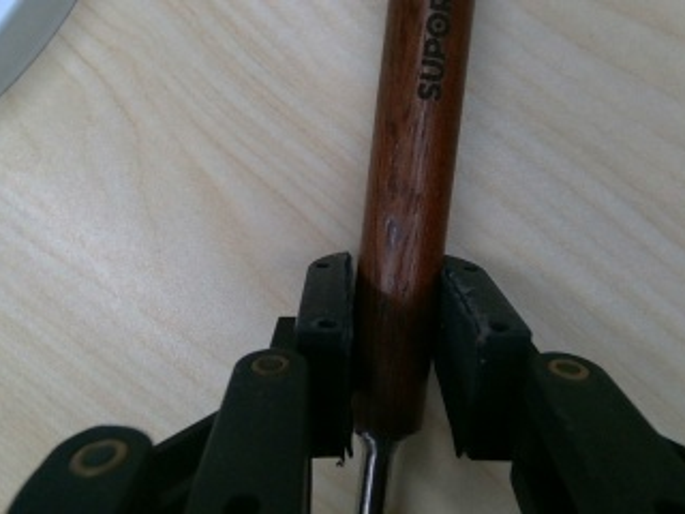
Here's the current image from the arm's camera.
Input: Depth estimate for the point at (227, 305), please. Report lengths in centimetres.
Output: 11.2 cm
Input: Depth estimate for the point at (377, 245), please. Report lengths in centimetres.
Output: 8.0 cm
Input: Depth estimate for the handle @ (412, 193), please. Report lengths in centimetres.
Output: 7.8 cm
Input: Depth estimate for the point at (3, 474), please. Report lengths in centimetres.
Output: 11.5 cm
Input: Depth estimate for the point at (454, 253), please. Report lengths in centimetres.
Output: 10.9 cm
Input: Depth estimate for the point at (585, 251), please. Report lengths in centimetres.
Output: 10.8 cm
